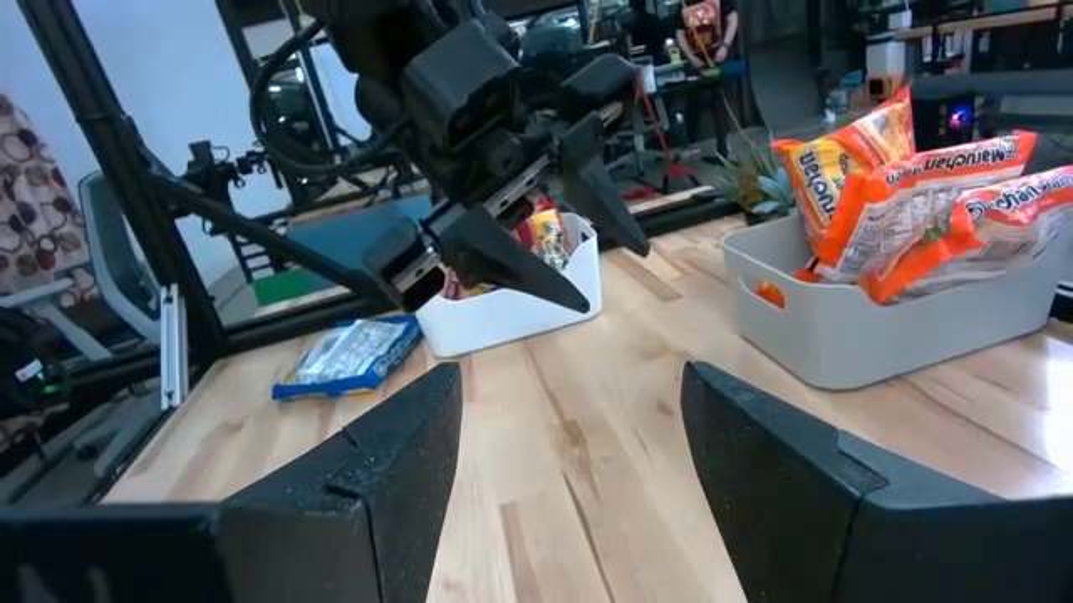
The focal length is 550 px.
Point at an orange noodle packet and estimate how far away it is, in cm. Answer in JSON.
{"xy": [896, 195], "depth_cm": 32.2}
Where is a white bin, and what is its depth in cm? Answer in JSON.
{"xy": [847, 342], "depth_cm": 33.7}
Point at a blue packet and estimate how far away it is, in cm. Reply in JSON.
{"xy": [347, 365], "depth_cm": 52.3}
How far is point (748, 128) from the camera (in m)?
4.593
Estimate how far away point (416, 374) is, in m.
0.523
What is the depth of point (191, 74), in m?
2.867
